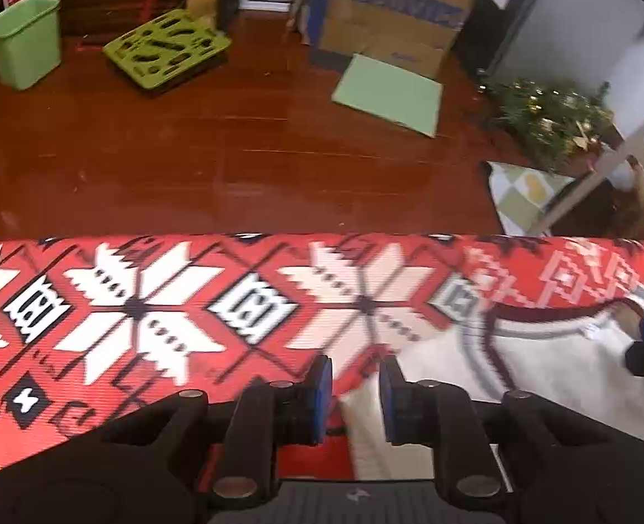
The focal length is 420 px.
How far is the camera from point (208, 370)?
0.202m

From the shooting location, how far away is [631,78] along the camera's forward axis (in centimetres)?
120.8

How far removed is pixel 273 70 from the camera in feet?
3.839

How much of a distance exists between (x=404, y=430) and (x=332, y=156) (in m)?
0.974

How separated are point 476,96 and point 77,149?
1271 mm

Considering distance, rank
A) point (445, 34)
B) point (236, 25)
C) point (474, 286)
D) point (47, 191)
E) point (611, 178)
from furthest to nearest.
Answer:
1. point (236, 25)
2. point (445, 34)
3. point (611, 178)
4. point (47, 191)
5. point (474, 286)

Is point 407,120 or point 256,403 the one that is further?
point 407,120

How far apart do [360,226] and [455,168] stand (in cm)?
37.2

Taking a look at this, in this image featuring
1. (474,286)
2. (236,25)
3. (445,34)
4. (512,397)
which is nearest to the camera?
(512,397)

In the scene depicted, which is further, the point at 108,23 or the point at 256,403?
the point at 108,23

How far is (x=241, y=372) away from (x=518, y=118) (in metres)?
1.285

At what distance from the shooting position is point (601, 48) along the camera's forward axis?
1.147m

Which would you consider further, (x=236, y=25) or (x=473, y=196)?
(x=236, y=25)

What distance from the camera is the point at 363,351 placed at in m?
0.224

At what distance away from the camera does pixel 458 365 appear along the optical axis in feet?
0.733

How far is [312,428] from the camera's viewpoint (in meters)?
0.097

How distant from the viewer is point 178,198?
2.887 ft

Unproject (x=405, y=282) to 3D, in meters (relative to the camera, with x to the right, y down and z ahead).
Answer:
(0.052, 0.013, 0.253)

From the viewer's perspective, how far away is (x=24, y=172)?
2.762 feet

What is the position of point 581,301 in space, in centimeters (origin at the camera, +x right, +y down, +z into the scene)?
(20.0, 3.0, 27.4)

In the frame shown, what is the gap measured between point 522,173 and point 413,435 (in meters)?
1.192

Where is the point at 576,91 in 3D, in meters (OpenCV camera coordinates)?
(1.015, -0.706, 1.345)

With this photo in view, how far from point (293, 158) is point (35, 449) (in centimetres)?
91.2
